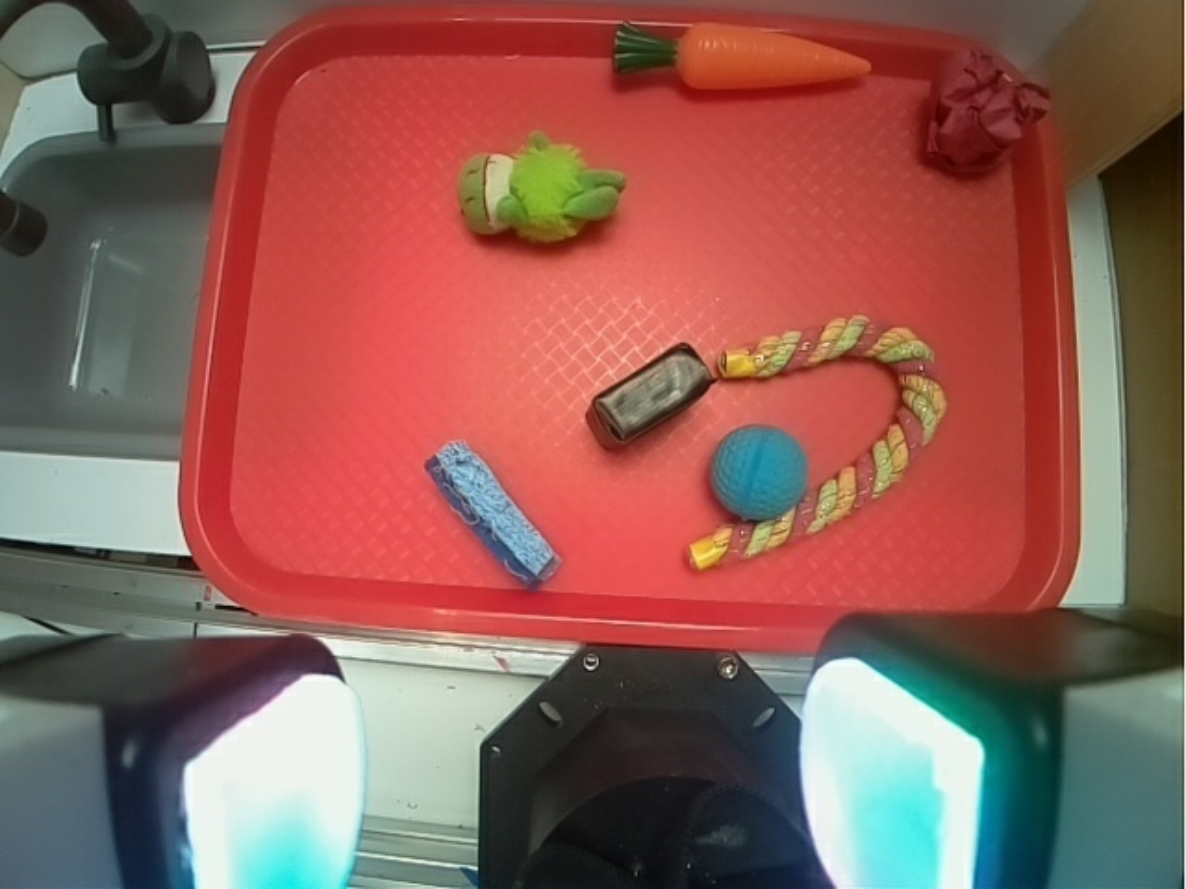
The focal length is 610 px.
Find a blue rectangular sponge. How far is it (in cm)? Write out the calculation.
Position in the image: (493, 512)
Endpoints: (442, 450), (543, 580)
Apparent size = √((543 − 442)² + (580 − 450)²) = 165 px
Physical size ≈ 7.1 cm
Distance from the camera = focal length × physical size ÷ apparent size = 610 × 7.1 ÷ 165 = 26.2 cm
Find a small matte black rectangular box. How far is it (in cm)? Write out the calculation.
Position in the image: (651, 397)
Endpoints: (632, 372), (665, 422)
Apparent size = √((665 − 632)² + (422 − 372)²) = 60 px
Physical size ≈ 2.4 cm
Distance from the camera = focal length × physical size ÷ apparent size = 610 × 2.4 ÷ 60 = 24.4 cm
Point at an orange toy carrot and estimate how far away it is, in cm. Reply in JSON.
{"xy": [762, 60], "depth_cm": 28.1}
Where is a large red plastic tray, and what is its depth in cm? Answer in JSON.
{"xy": [336, 243], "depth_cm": 30.1}
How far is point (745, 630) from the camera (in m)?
0.262
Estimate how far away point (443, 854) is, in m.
0.273
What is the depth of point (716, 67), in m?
0.284
